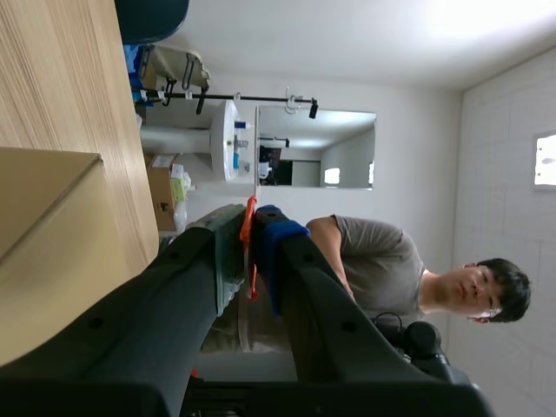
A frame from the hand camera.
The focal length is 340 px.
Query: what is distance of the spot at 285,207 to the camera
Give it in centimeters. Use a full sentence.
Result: Along the camera's viewing axis, the spot at 285,207 is 256.4cm out.
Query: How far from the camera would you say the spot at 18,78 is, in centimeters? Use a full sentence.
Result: The range from the camera to the spot at 18,78 is 26.0cm.
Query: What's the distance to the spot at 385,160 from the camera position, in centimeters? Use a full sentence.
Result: The distance between the lens and the spot at 385,160 is 254.2cm.
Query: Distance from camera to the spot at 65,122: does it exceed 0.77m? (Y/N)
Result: N.
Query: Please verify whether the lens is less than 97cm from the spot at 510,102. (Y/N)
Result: N.
